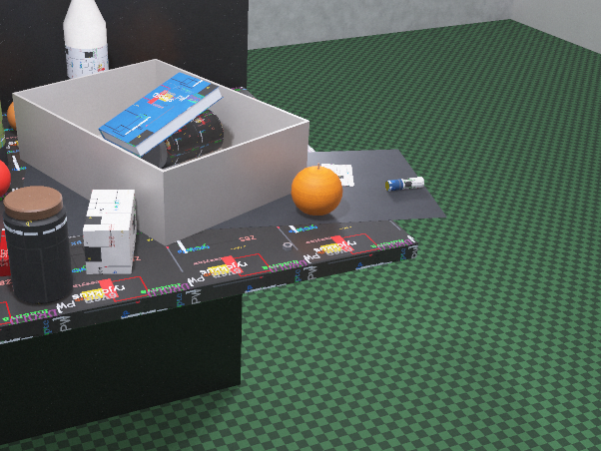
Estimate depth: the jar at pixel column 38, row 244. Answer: The distance between the lens and the jar at pixel column 38, row 244 is 3.5 ft.
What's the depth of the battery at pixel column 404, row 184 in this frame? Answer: The depth of the battery at pixel column 404, row 184 is 4.7 ft.
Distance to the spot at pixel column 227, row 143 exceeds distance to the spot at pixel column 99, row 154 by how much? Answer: The range offset of the spot at pixel column 227, row 143 beyond the spot at pixel column 99, row 154 is 0.8 ft.
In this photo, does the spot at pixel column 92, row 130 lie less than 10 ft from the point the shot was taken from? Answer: yes
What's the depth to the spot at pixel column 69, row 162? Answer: From the lens, the spot at pixel column 69, row 162 is about 4.5 ft away.
